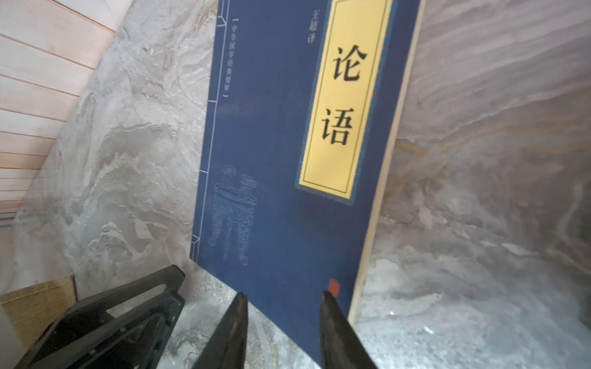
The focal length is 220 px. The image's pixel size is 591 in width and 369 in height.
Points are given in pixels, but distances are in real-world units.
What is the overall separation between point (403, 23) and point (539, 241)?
9.9cm

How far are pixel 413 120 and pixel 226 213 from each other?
13.4 cm

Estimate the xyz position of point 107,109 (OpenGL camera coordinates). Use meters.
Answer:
(-0.239, 0.089, -0.267)

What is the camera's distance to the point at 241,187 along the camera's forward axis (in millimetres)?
158

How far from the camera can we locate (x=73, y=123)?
0.33 m

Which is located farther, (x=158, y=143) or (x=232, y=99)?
(x=158, y=143)

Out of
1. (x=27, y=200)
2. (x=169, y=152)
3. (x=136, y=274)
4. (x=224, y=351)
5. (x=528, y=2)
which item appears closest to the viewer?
(x=224, y=351)

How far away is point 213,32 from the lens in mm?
172

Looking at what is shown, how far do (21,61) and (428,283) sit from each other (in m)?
0.51

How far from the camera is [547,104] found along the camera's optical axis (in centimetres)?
8.7

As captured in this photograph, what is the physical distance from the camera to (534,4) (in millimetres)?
88

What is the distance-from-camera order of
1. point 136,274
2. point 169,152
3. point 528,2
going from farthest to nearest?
point 136,274, point 169,152, point 528,2

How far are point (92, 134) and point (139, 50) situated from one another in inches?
5.82

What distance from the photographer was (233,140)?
160mm

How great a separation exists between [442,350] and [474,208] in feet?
0.20

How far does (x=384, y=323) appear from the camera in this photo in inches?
4.65

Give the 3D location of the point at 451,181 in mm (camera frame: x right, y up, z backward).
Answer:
(69, 1, -102)

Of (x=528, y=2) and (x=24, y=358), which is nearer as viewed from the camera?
(x=528, y=2)

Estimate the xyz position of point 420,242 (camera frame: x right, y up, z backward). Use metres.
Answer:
(0.059, -0.025, -0.109)

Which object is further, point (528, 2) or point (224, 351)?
point (528, 2)

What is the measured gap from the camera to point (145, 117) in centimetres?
22.4

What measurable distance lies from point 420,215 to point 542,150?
48 mm

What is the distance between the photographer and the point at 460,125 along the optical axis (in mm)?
100
